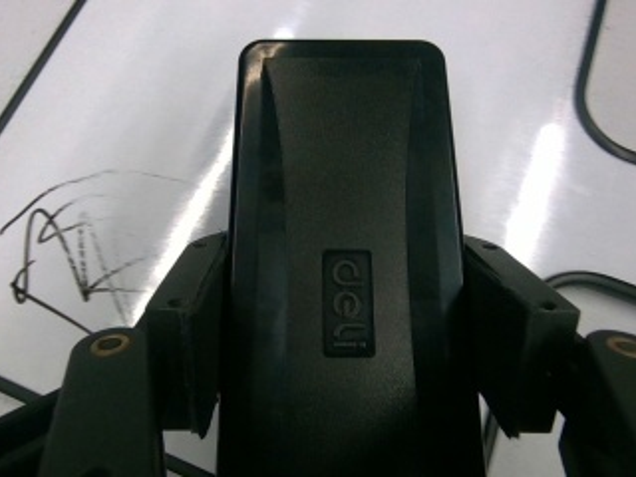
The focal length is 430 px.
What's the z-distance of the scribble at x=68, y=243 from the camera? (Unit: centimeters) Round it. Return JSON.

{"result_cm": 12}

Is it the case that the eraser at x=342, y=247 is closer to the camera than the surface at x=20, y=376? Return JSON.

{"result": true}

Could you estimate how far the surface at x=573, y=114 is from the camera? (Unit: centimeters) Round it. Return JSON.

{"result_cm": 13}

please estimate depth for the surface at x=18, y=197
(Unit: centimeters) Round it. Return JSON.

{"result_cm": 12}

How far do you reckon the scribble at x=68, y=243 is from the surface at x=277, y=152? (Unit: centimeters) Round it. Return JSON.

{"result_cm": 7}

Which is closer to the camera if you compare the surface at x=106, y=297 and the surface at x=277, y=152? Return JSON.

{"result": "surface at x=277, y=152"}

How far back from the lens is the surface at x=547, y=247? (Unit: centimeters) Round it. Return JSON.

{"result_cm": 12}

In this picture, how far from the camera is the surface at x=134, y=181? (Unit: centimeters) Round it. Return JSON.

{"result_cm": 12}

